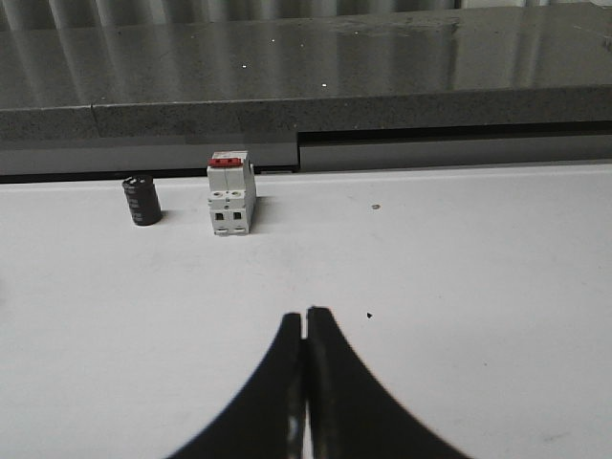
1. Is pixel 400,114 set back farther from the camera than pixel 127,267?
Yes
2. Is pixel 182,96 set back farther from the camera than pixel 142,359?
Yes
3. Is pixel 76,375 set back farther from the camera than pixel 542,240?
No
